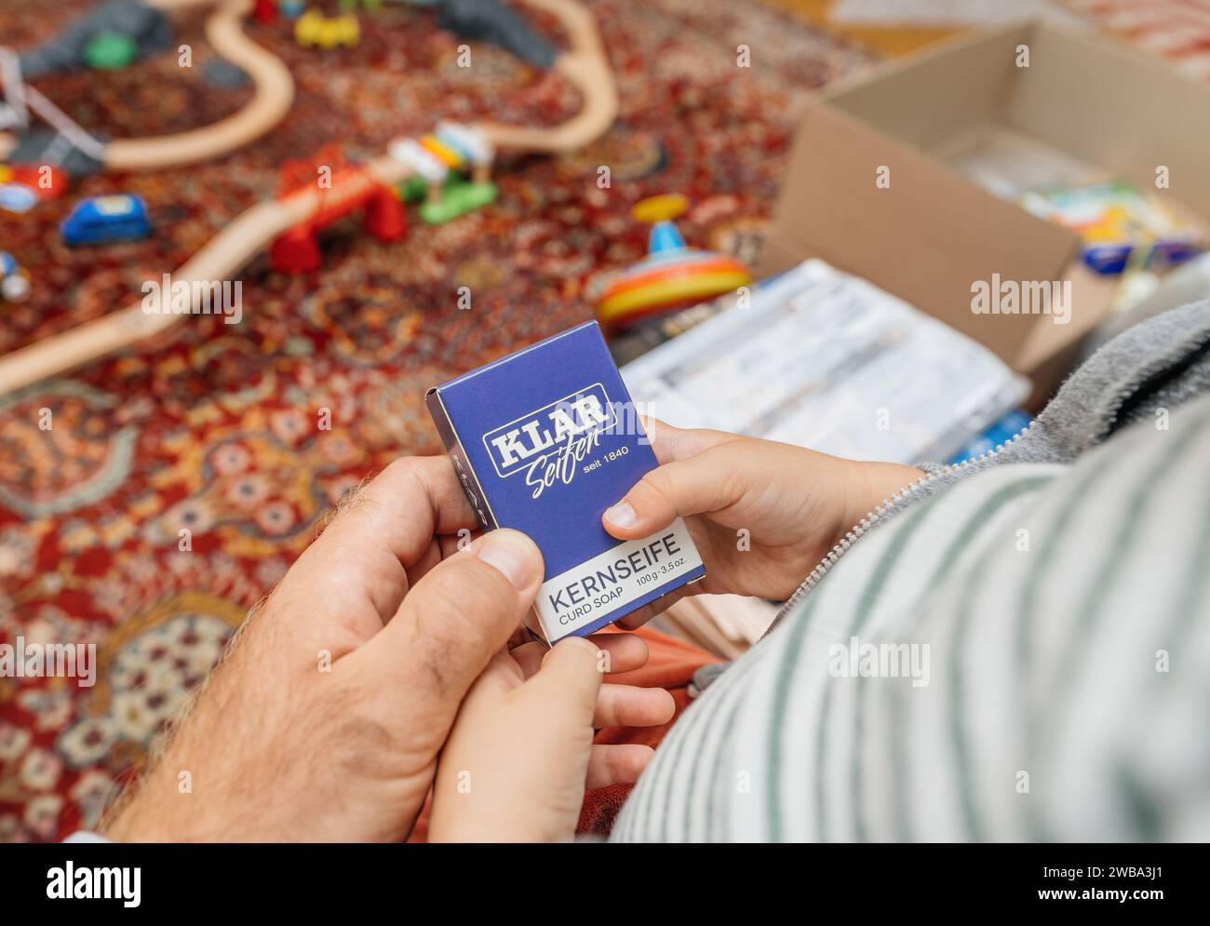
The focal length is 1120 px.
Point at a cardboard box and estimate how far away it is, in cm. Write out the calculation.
Pixel: (563, 475)
Edges: (504, 358), (628, 612)
Apparent size = √((628 - 504)² + (612 - 358)²) = 283 px
Actual size ≈ 8.6 cm
Depth = focal length × actual size / apparent size = 1120 × 8.6 / 283 = 34.0 cm
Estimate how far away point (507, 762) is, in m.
0.279
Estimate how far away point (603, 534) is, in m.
0.345
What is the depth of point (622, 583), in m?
0.346
